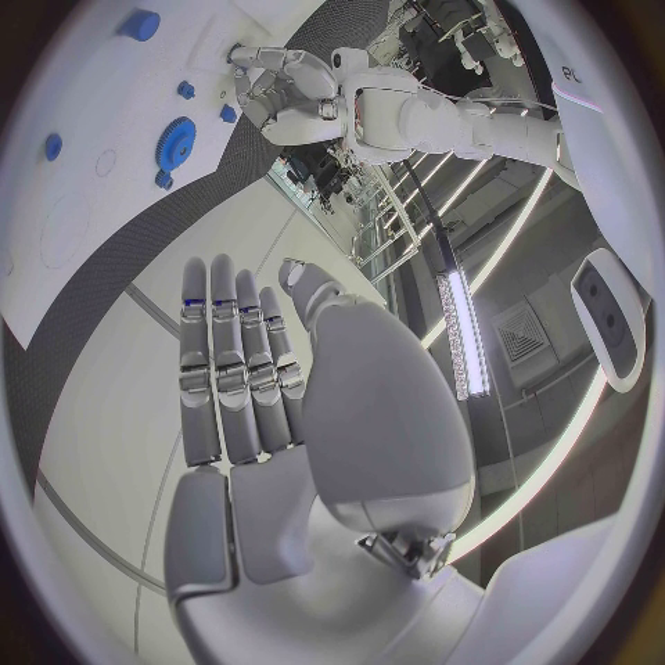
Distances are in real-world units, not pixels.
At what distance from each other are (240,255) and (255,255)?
0.111m

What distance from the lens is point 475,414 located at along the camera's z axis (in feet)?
6.366

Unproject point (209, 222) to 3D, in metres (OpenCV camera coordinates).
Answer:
(-0.713, -0.543, 0.945)

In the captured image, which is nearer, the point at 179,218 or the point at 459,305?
the point at 179,218

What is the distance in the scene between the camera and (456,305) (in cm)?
58.2

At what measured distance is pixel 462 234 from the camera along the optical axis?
2680 millimetres

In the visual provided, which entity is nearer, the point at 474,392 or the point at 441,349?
the point at 474,392

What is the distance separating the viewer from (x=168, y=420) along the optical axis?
83.0 cm

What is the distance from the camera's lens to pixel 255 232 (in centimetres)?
115.4

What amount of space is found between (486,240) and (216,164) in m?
3.472

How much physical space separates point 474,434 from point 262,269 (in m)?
2.847

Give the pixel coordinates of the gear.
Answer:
(176,143)

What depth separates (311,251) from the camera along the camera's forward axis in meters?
1.282

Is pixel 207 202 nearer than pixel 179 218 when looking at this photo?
No

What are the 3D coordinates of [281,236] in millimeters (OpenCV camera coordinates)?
(-320, -559, 1266)

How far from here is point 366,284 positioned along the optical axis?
134.4 centimetres

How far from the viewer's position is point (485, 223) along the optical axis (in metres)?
2.318

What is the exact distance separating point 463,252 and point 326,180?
2.507m
